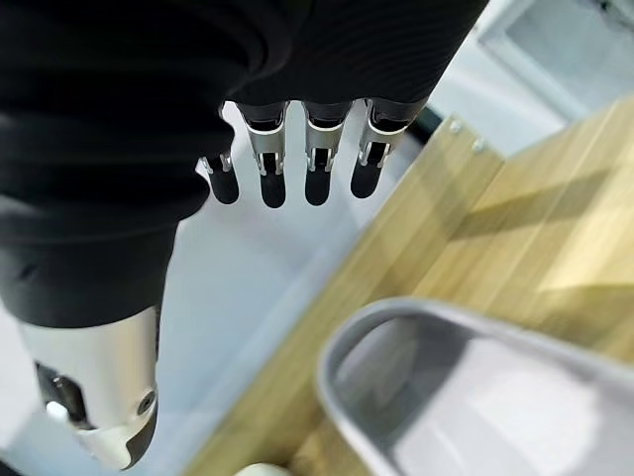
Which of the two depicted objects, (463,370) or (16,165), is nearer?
(16,165)

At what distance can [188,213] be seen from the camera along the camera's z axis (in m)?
0.061

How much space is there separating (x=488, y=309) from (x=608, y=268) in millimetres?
91

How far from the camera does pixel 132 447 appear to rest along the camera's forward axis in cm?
8.1

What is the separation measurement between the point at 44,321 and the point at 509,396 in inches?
8.94

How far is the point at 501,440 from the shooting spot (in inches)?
6.92

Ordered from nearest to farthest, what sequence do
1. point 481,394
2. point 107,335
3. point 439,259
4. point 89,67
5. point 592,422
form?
1. point 89,67
2. point 107,335
3. point 592,422
4. point 481,394
5. point 439,259

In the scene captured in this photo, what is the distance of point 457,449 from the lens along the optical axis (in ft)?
0.633

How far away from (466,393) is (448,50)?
214 millimetres

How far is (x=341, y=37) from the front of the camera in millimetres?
60

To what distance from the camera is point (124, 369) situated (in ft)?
0.221

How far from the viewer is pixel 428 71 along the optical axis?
0.073m

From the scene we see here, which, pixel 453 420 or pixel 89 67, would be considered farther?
pixel 453 420

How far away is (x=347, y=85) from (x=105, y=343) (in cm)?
7.8

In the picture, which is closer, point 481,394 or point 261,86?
point 261,86

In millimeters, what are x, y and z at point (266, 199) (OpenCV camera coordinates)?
(-21, -32, 188)

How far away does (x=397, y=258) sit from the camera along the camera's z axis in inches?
17.25

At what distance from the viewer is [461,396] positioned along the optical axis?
0.214 meters

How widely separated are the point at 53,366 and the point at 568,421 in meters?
0.213

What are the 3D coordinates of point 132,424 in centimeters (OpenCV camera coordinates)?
(-4.1, 4.2, 7.6)

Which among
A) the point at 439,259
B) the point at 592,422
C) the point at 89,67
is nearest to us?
the point at 89,67

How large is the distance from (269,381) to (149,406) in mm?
368

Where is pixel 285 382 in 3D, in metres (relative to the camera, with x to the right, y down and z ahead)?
(-0.022, 0.174, 0.423)
